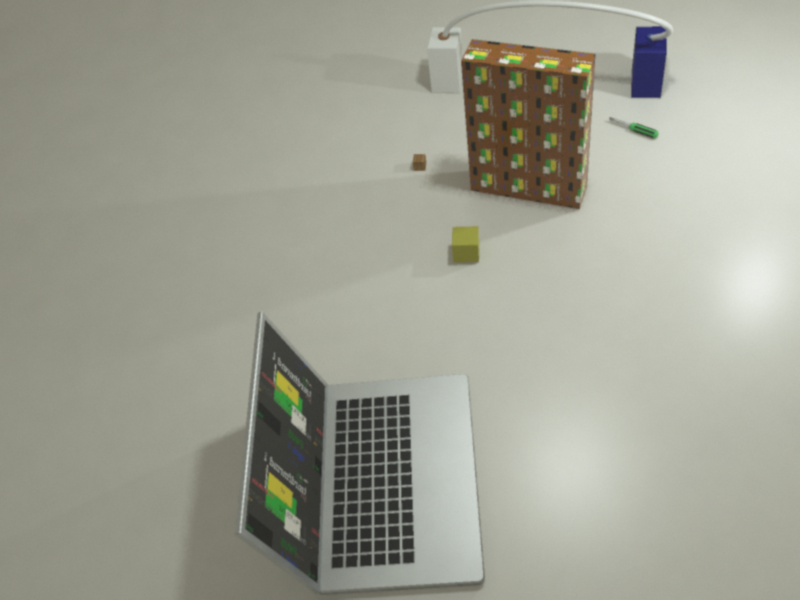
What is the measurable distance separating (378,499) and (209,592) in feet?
0.842

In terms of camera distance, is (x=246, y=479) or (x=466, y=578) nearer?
(x=246, y=479)

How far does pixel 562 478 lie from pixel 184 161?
3.216 ft

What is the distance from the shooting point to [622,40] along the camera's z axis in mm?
1851

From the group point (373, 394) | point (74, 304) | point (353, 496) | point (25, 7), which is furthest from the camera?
point (25, 7)

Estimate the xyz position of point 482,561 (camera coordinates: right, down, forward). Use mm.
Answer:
(108, 342, 1180)

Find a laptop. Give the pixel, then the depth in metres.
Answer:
[358,476], 1.278 metres

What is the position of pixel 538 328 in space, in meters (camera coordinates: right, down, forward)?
(0.218, 0.045, 1.419)

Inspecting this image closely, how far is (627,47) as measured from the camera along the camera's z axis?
183.5 centimetres

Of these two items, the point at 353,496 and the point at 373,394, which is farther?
the point at 373,394

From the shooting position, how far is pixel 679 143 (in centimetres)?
164.2

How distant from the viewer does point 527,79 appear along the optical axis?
1392mm

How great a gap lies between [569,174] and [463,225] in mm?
201

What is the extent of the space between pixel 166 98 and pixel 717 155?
1.114 metres

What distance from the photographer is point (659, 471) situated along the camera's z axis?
1.243m

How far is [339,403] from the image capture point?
53.48 inches

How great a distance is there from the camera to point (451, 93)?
1808mm

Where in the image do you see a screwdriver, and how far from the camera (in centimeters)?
(638, 128), 166.0 centimeters

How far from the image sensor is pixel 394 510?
123.8cm
